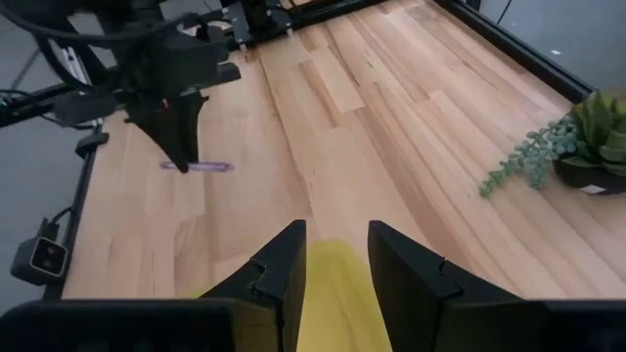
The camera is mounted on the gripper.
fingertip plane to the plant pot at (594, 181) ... 0.203 metres.
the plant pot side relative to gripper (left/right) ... Right.
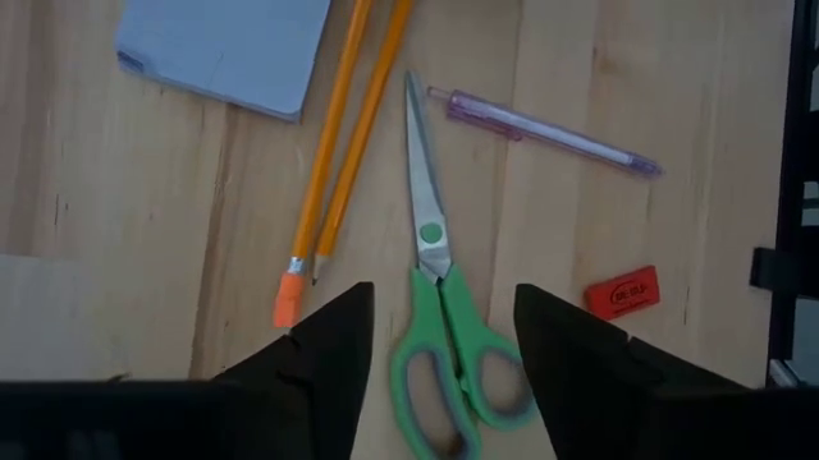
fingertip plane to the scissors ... 0.086 metres.
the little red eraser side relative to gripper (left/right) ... Right.
